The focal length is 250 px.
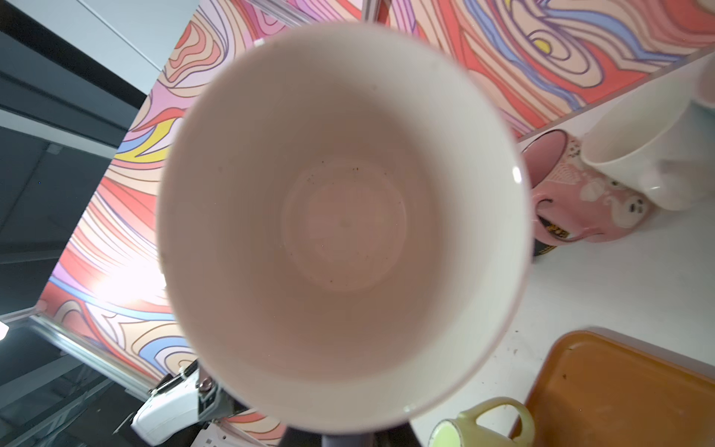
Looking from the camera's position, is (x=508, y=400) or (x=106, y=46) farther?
(x=106, y=46)

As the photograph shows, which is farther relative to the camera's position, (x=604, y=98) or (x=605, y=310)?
(x=604, y=98)

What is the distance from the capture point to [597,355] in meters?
0.255

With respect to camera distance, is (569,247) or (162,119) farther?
(162,119)

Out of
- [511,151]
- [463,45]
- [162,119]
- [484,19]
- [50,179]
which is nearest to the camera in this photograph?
[511,151]

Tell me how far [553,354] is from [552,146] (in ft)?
0.746

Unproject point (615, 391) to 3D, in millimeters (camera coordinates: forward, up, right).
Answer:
(230, -144, 249)

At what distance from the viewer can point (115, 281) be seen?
69.3cm

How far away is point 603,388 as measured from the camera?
23.9 cm

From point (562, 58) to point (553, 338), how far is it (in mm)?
445

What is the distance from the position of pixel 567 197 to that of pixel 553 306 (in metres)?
0.139

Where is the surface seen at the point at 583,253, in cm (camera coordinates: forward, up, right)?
(32.6, -3.7, 31.1)

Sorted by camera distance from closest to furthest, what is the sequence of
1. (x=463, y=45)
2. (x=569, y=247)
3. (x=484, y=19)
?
(x=569, y=247) < (x=484, y=19) < (x=463, y=45)

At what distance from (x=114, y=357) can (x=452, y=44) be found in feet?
3.719

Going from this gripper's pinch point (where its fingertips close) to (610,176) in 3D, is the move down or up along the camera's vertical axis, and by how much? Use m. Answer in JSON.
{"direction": "up", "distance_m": 0.094}

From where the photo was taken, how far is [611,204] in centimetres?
27.3

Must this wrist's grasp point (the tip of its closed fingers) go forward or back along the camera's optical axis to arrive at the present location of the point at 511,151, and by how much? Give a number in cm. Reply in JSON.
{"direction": "back", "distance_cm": 4.4}

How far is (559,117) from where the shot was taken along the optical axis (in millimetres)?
543

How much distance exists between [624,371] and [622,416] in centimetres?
3.6

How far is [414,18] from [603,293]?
1.877 ft

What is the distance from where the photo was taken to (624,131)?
0.251 m

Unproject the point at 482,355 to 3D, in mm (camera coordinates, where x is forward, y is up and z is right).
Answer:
(57, -28, 31)

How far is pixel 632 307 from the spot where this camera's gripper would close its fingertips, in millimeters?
328

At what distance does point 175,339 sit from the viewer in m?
0.696

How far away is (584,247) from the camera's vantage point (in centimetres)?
32.8

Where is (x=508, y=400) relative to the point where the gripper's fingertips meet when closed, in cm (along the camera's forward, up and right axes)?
(17.6, -12.9, 17.7)

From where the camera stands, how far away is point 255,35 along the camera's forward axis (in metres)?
0.705
